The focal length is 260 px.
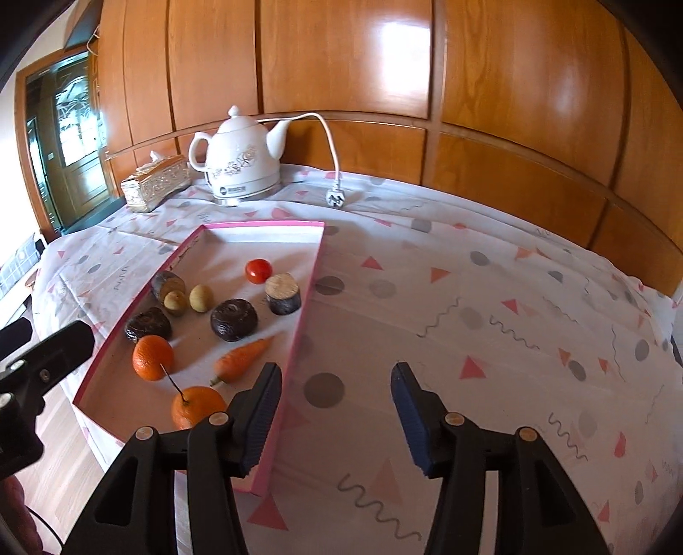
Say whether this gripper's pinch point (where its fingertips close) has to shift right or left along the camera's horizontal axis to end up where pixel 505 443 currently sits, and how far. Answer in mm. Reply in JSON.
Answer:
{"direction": "right", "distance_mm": 55}

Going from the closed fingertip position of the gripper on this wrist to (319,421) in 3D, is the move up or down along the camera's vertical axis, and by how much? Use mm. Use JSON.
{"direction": "down", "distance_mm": 52}

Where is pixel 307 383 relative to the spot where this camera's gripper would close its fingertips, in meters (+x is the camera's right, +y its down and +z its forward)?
(-0.023, 0.030, 0.068)

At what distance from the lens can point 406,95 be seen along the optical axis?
1.168 feet

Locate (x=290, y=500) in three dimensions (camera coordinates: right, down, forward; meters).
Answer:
(-0.029, 0.130, 0.130)

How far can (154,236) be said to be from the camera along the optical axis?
1.310 feet

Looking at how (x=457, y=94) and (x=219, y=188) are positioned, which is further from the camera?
(x=219, y=188)

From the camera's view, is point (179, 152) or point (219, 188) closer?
point (219, 188)

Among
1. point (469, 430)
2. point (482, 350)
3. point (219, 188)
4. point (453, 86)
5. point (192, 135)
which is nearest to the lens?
point (469, 430)

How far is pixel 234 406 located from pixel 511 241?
18.04 inches

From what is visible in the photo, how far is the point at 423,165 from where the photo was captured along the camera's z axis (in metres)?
0.439

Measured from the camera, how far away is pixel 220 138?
15.61 inches

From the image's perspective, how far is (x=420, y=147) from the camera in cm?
41.4

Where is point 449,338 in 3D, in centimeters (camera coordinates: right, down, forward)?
(11.0, 3.9, 23.5)

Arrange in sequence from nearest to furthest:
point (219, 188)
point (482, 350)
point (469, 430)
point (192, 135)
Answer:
point (469, 430)
point (482, 350)
point (219, 188)
point (192, 135)

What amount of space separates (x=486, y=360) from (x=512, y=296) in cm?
12.4

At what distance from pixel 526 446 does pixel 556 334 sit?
0.903ft

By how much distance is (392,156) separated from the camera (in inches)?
17.65

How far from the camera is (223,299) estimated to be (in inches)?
10.31

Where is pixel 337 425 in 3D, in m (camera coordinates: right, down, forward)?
(0.001, 0.091, 0.173)

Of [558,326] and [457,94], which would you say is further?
[457,94]

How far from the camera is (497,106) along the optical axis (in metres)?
0.293

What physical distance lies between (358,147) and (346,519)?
0.561 metres

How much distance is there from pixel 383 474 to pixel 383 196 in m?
0.446

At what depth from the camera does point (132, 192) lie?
1.555 feet

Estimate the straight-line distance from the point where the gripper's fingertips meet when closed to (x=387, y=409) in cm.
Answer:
8.1

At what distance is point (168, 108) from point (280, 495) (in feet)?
3.241
